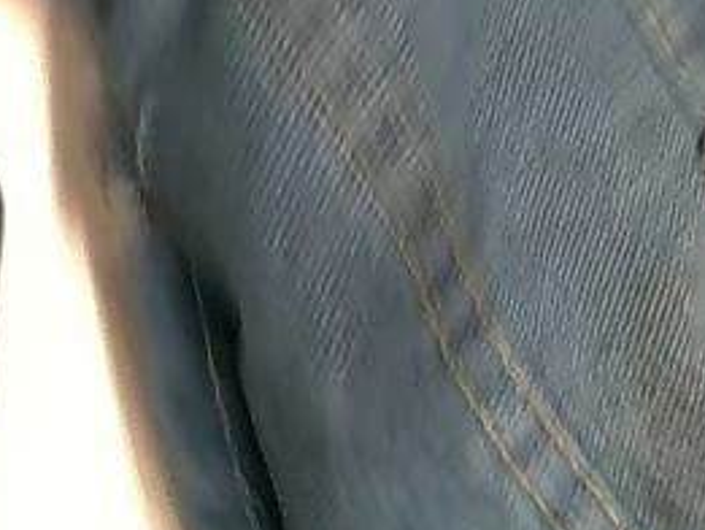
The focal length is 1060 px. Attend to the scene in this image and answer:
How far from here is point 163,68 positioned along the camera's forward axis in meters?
0.142

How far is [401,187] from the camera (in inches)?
5.67

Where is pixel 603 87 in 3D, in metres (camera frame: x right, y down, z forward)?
(0.035, -0.025, 0.151)

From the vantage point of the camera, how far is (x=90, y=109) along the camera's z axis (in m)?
0.147

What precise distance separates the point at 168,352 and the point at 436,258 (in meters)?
0.040

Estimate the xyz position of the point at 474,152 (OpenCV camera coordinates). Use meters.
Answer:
(0.017, -0.016, 0.148)

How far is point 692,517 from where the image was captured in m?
0.156

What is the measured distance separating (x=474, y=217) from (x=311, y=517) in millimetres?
47

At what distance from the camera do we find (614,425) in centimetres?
15.1

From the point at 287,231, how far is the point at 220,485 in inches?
1.53

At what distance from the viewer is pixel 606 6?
153 mm

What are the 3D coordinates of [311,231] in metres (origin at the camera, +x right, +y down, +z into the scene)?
(-0.006, -0.005, 0.142)

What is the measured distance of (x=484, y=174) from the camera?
0.486 feet

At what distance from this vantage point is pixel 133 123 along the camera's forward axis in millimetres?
146

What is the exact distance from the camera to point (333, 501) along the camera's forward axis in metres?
0.151

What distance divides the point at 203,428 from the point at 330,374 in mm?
21

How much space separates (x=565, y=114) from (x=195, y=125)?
52 millimetres

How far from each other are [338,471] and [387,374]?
1.5 centimetres
